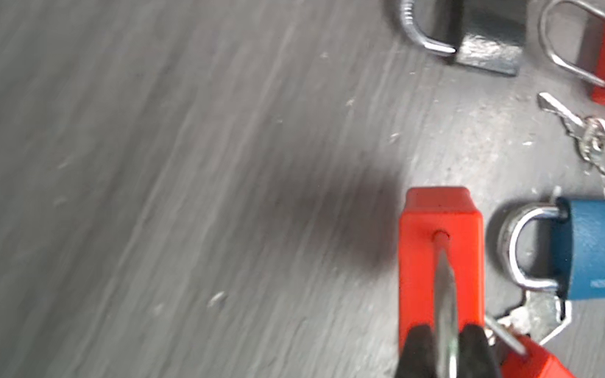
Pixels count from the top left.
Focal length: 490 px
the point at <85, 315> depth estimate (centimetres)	16.6
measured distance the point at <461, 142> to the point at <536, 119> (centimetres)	3.6
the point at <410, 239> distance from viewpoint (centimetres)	12.1
